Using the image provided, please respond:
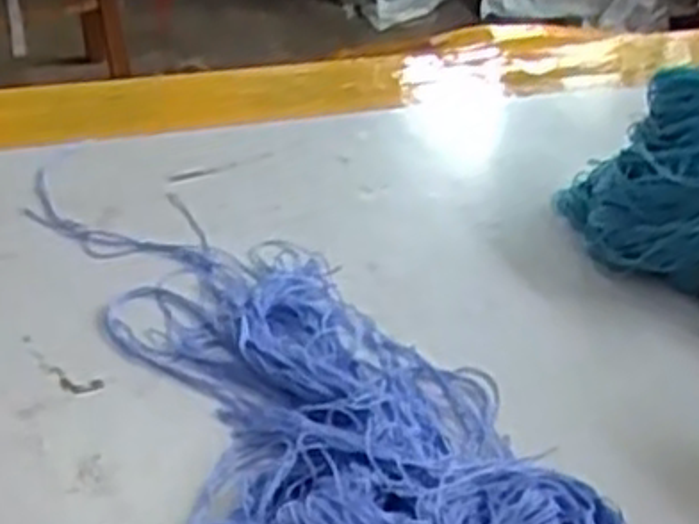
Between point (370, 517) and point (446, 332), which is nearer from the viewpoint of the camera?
point (370, 517)

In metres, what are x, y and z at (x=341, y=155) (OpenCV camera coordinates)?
(-0.006, -0.071, 0.759)

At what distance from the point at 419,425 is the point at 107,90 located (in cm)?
37.6

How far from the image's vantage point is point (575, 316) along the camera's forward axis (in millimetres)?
653

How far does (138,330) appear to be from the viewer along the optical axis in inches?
22.79

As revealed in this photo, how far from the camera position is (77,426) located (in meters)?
0.52

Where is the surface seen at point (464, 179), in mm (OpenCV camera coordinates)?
(78, -56, 769)

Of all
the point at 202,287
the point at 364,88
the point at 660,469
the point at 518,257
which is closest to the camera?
the point at 660,469

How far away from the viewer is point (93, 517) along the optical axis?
0.48 metres

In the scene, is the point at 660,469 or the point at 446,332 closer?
the point at 660,469

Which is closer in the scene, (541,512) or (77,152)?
(541,512)

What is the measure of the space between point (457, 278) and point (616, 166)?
12.2cm

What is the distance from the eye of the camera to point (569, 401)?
59.0 centimetres

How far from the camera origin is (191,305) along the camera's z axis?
60.5cm

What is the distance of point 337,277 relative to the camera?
25.15 inches

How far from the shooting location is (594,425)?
1.894 feet

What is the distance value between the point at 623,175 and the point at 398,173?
5.90 inches

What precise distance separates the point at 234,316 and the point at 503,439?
15.4 cm

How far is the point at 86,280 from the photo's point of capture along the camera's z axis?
0.61 metres

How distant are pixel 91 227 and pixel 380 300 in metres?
0.17

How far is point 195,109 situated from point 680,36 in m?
0.49

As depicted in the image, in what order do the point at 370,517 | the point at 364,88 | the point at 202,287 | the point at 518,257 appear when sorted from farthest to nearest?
the point at 364,88, the point at 518,257, the point at 202,287, the point at 370,517

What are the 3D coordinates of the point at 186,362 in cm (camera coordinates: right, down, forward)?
(-8.3, 5.1, 56.7)
